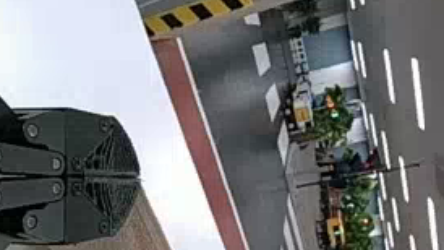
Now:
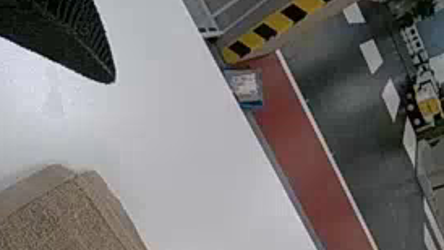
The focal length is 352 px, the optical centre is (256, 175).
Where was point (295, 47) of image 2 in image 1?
[195, 39]
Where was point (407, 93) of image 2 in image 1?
[287, 98]
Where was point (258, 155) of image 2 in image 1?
[181, 142]
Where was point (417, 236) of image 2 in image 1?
[278, 226]
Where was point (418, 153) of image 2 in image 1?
[289, 154]
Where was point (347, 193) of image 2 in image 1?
[224, 182]
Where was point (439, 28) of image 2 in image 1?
[321, 46]
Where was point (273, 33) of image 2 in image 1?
[178, 24]
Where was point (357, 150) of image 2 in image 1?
[237, 143]
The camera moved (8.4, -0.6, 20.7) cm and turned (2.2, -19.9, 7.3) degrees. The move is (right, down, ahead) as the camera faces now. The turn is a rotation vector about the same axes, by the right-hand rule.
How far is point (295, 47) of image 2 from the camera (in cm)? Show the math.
Match in image 1: (195, 39)
Lens distortion: small
Without the rotation = (195, 39) rotated by (-2.2, 19.9, -7.3) degrees = (302, 56)
Shift in y = 56 - 47 = 9 px, too small to triangulate
Depth by eye ≈ 338.5 cm
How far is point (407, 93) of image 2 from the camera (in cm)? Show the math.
Match in image 1: (287, 98)
Lens distortion: small
Without the rotation = (287, 98) rotated by (-2.2, 19.9, -7.3) degrees = (408, 94)
Shift in x = 408 - 407 = 1 px, too small to triangulate
Depth by eye ≈ 888.3 cm
